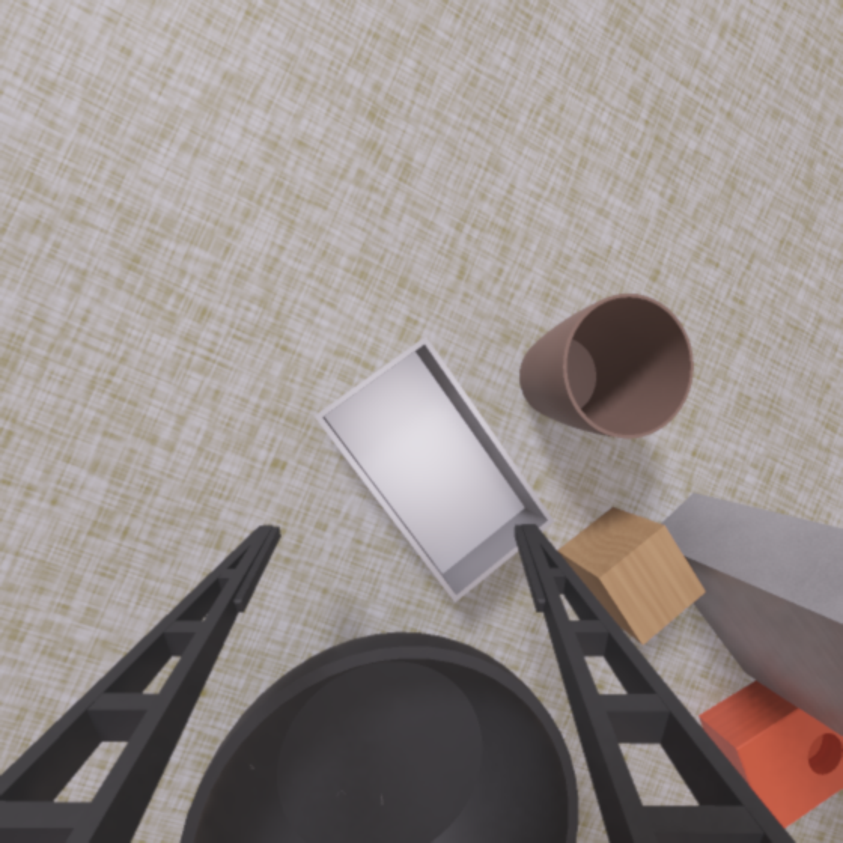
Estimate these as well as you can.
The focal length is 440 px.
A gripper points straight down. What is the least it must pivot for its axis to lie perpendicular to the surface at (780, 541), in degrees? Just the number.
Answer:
90
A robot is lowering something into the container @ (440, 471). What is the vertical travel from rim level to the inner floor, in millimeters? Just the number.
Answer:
22
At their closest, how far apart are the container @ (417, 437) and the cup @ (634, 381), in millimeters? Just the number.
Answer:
22
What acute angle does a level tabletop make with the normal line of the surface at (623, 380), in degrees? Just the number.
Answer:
8
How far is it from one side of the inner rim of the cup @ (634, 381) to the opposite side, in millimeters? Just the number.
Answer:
45
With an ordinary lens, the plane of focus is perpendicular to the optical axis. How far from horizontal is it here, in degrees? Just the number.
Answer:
10
